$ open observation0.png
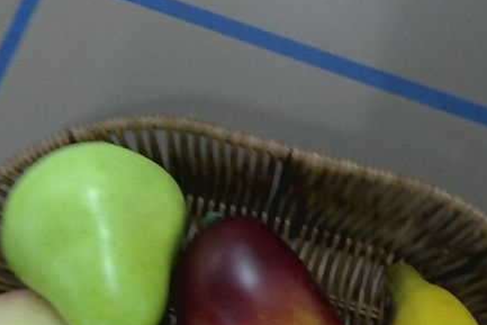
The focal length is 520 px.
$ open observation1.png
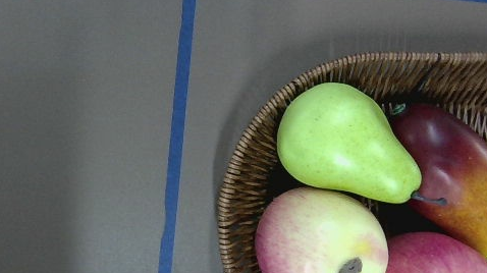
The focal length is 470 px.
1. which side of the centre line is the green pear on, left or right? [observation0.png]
left
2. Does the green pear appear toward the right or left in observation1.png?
right
